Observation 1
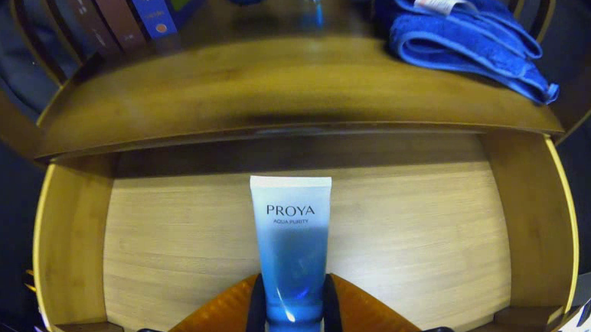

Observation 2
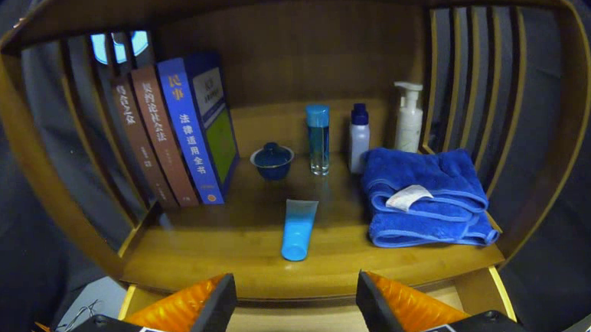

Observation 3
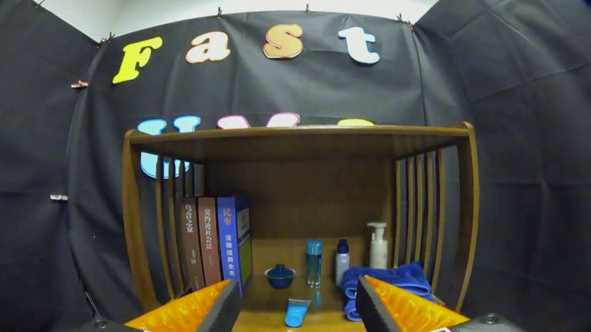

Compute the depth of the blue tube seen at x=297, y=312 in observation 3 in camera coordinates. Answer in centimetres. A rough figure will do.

40

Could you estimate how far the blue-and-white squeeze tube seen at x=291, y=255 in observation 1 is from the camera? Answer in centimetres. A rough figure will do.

11

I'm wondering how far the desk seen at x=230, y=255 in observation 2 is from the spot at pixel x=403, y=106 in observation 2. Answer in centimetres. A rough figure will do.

38

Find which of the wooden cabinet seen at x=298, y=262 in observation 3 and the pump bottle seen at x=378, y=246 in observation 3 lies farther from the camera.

wooden cabinet

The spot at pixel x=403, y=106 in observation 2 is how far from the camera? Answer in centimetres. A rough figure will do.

39

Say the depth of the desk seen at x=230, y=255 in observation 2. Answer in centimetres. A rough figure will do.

29

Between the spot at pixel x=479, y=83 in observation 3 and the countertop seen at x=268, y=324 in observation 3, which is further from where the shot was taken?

spot at pixel x=479, y=83 in observation 3

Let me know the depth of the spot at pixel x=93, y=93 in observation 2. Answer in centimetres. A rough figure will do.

24

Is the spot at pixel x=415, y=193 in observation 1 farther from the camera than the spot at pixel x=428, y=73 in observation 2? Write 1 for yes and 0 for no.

0

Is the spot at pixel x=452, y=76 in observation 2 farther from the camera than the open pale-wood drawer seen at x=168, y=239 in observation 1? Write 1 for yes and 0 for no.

1

